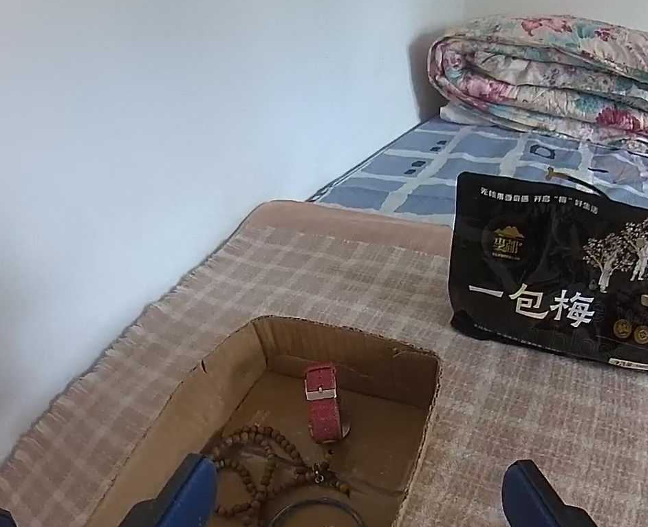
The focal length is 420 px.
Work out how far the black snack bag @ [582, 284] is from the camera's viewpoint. About 0.301 m.
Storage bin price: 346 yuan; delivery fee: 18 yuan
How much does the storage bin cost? 346 yuan
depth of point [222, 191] About 0.586 m.
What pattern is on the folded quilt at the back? It has a floral pattern with pink and red flowers.
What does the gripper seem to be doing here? Reaching toward an open box
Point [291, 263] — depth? About 0.523 m.
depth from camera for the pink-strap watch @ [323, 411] About 0.259 m.
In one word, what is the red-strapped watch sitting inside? Box
